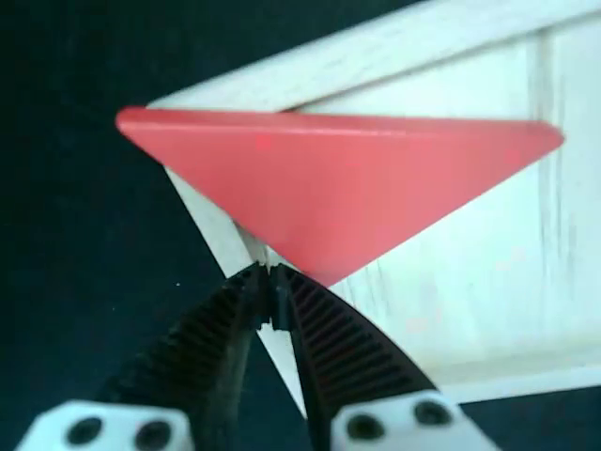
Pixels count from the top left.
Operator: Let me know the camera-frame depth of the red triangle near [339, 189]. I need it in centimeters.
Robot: 11.1 cm
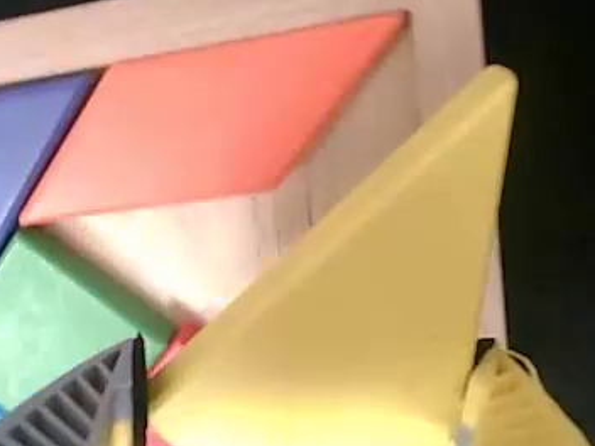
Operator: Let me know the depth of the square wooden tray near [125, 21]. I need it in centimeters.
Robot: 13.1 cm
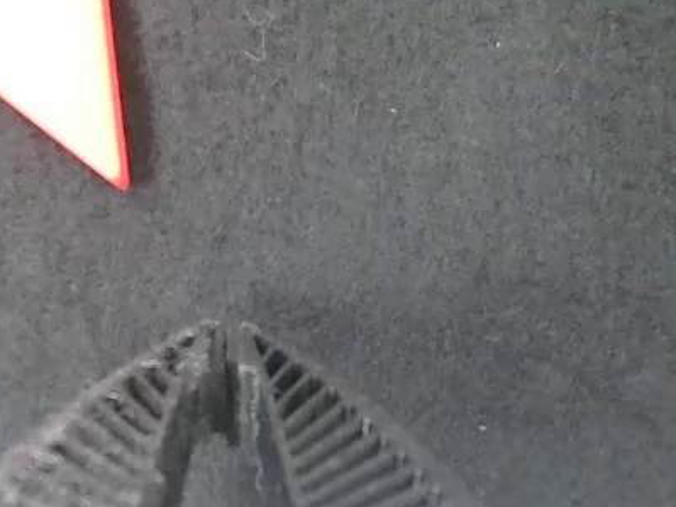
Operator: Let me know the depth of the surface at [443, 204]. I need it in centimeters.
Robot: 15.2 cm
